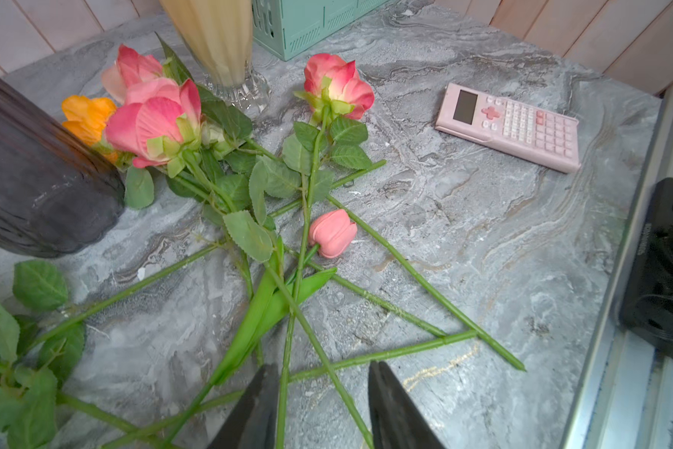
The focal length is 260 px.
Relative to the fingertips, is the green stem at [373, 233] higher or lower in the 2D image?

Higher.

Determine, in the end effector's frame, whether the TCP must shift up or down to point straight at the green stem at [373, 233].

Down.

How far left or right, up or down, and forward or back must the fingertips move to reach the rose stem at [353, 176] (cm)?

Right: 3.3 centimeters, then up: 0.8 centimeters, then forward: 20.8 centimeters.

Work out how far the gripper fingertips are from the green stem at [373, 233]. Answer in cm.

About 16.1 centimeters.

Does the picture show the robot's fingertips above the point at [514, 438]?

Yes.

